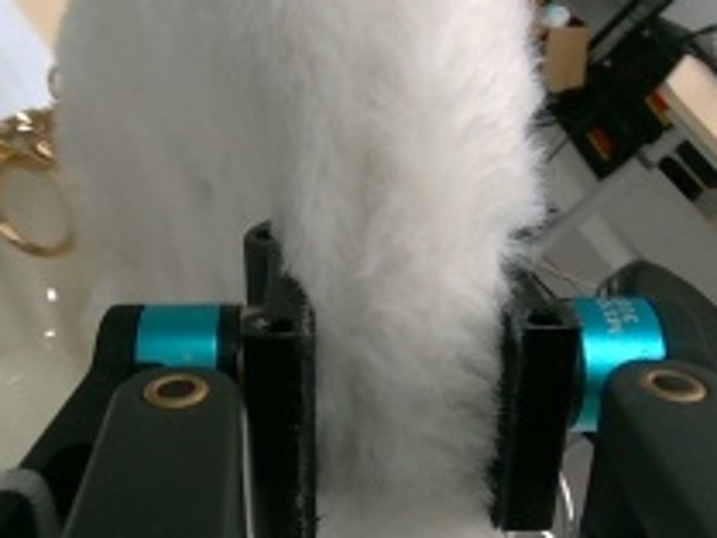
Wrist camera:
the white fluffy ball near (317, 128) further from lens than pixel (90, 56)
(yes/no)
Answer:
no
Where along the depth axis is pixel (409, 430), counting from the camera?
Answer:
9.2cm
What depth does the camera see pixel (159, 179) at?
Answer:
13.4cm
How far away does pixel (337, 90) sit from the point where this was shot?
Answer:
9.4cm
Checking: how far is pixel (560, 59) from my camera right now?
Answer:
236.9cm
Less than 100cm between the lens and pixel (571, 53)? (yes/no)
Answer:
no
